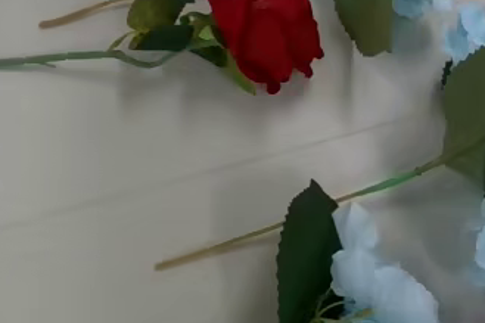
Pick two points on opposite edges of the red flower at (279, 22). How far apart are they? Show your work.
Actual size ≈ 5.7 cm
Endpoints: (228, 46), (310, 9)
Apparent size = √((310 - 228)² + (46 - 9)²) = 90 px
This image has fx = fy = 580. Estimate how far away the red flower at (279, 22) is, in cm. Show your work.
Depth = focal length · actual size / apparent size = 580 · 5.7 / 90 = 36.7 cm
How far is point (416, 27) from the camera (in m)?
0.43
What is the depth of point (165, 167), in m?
0.39
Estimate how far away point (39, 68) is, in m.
0.42
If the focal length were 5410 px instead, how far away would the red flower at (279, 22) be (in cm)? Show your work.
Depth = focal length · actual size / apparent size = 5410 · 5.7 / 90 = 342.6 cm
